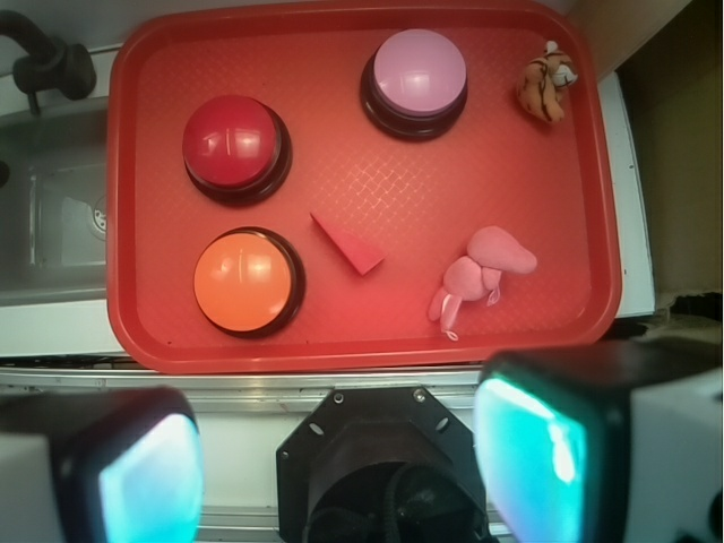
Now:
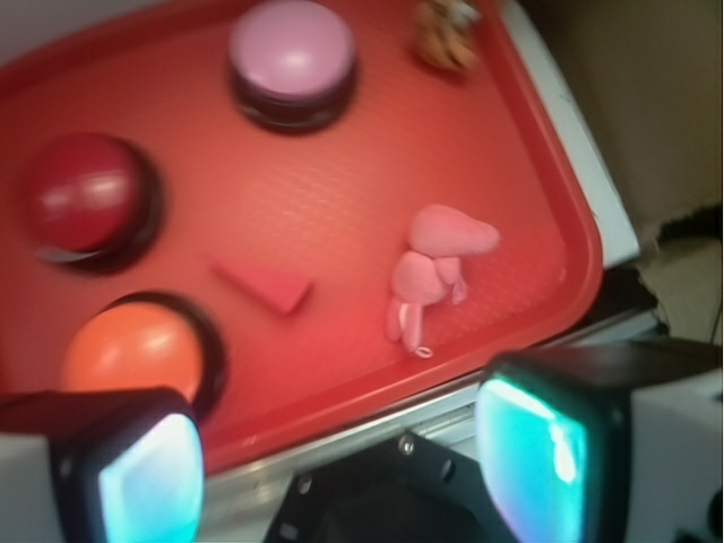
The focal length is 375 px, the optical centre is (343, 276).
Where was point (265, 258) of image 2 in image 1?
[352, 229]
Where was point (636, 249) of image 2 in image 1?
[651, 310]
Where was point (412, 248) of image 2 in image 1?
[468, 254]
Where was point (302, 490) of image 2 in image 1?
[336, 401]
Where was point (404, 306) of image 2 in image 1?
[448, 296]
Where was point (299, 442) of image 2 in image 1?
[339, 372]
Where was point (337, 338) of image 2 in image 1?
[389, 305]
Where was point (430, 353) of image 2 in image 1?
[456, 338]
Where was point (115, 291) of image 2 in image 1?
[238, 221]
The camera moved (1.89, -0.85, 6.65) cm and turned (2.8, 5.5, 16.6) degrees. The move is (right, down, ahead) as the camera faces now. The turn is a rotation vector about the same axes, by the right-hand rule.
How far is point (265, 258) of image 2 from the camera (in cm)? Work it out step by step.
Same point in image 1: (352, 229)
Lens distortion: small
Without the rotation = (352, 229) rotated by (-2.8, -5.5, -16.6) degrees = (305, 252)
Parallax in x = 305 - 265 = 40 px
Pixels from centre = 305 - 343 = -38 px
Depth = (focal length * move right - pixels from centre * move ahead) / parallax = (375 * 1.89 - (-38) * 6.65) / 40 = (708.75 - (-252.7)) / 40 = 961.45 / 40 = 24.0 cm
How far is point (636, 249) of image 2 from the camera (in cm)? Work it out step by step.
Same point in image 1: (651, 310)
Lens distortion: too large to triangulate
Estimated depth ~ 25.9 cm
